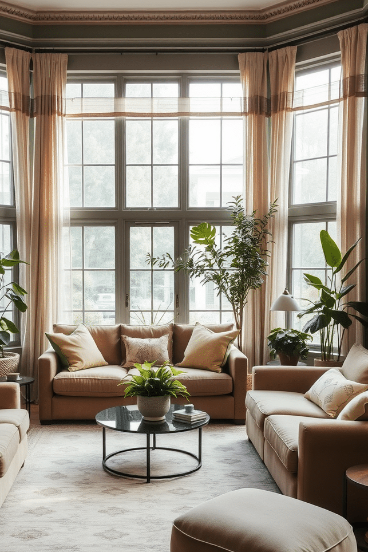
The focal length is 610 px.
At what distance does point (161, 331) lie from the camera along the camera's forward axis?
244 inches

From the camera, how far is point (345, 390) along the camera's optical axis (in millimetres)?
4042

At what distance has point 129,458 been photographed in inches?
181

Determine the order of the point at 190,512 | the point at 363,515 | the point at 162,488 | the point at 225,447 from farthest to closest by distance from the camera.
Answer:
the point at 225,447
the point at 162,488
the point at 363,515
the point at 190,512

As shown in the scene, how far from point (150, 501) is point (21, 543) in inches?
35.5

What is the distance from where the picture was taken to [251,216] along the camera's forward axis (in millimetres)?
6438

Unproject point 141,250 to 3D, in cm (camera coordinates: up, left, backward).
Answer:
(28, 47, -677)

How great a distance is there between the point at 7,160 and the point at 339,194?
3.43m

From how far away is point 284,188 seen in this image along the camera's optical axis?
6.47 m

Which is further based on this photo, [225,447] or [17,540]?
[225,447]

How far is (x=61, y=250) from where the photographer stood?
21.2ft

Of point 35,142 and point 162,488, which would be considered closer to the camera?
point 162,488

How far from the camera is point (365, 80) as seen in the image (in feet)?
19.7

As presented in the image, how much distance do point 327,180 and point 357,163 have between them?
0.45 m

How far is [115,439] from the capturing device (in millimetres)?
5077

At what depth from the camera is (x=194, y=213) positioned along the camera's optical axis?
6.76 m

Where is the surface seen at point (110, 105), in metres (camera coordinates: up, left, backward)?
(1.83, 0.80, -6.66)

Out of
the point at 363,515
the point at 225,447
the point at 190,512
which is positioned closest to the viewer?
the point at 190,512

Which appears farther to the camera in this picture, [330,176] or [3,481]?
[330,176]

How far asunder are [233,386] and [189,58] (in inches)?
140

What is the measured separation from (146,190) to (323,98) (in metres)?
2.05

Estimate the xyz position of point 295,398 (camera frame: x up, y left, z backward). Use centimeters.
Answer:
(-93, -84, -462)

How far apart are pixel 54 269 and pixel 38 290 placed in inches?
10.6
